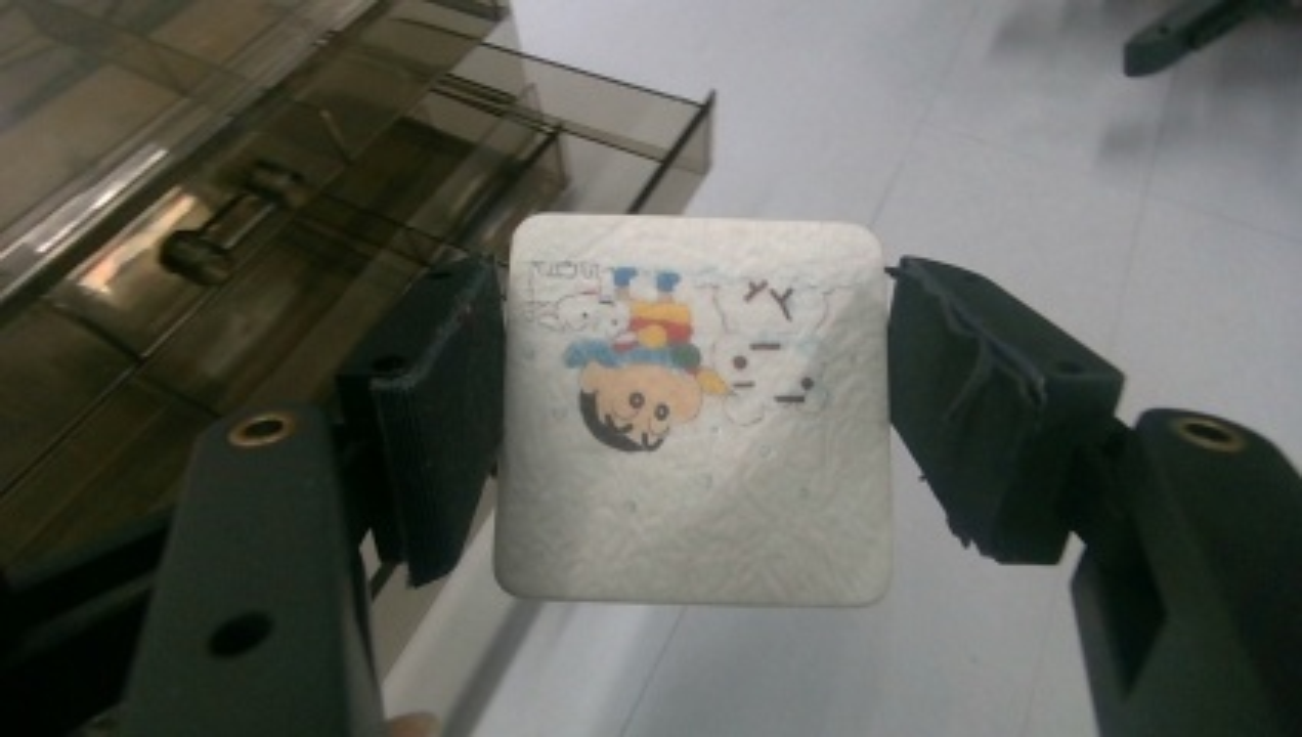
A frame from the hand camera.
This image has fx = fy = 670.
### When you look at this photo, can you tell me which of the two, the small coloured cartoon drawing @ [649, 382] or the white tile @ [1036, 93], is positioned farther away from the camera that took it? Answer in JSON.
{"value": "white tile"}

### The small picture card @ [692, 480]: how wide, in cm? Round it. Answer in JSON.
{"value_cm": 5}

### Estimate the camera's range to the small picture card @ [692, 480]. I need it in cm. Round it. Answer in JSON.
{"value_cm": 9}

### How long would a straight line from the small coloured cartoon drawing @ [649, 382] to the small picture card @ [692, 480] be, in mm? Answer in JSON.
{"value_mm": 14}

